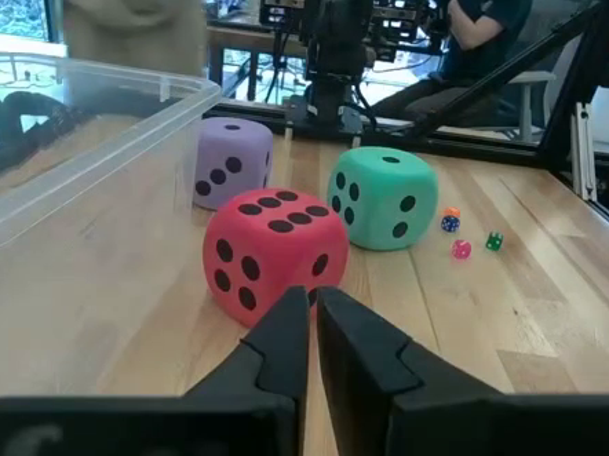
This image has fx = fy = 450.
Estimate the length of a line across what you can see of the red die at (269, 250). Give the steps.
Actual size ≈ 10.6 cm
Opposite edges: (205, 275), (341, 224)
Size in the image = √((341 − 205)² + (275 − 224)²) = 145 px
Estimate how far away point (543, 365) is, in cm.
32.0
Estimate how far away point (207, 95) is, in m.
0.29
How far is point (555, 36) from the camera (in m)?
0.63
